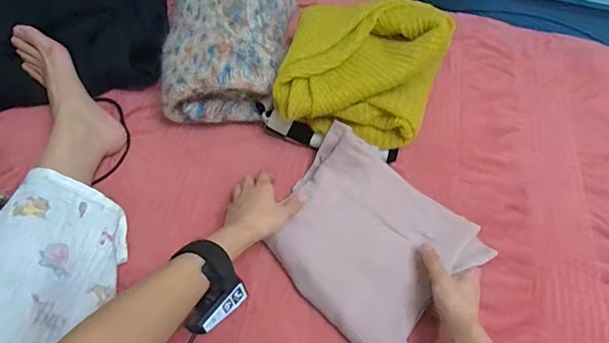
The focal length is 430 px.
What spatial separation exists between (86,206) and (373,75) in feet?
1.361

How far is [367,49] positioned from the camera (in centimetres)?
59.3

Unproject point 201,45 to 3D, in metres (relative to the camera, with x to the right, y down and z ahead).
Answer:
(-0.151, -0.186, 0.633)

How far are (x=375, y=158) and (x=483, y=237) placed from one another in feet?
0.625

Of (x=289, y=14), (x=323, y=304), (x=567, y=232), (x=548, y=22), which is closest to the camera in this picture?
(x=323, y=304)

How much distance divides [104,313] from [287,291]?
0.254 meters

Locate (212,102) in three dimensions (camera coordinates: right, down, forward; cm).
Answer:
(-13.8, -10.5, 64.8)

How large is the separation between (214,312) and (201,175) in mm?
251

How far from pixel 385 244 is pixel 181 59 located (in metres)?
0.394

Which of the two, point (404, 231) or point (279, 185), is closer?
point (404, 231)

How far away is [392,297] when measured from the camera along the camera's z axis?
1.773 ft

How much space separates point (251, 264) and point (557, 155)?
49.2 centimetres

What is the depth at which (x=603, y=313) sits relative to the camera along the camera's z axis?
55.0 cm

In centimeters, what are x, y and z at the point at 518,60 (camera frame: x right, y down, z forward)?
(37.7, -19.5, 74.3)

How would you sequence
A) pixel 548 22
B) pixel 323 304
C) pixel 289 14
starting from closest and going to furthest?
pixel 323 304 → pixel 289 14 → pixel 548 22

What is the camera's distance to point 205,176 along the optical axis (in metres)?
0.650

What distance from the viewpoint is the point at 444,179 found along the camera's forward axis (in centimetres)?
64.8

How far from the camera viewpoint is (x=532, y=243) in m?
0.596

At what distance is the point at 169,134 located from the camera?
0.691m

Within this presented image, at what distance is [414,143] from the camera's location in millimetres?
672

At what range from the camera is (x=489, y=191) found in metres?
0.635

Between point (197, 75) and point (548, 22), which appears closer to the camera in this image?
point (197, 75)

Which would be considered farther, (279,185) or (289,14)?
(289,14)
